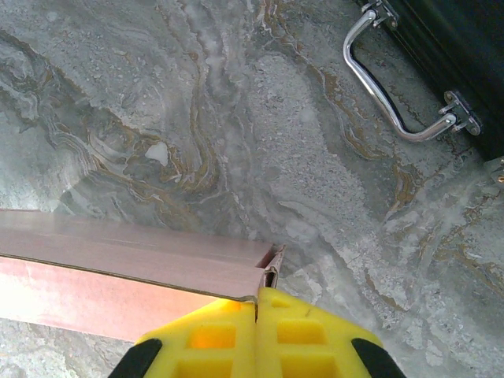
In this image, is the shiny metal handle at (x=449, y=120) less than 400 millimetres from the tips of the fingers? Yes.
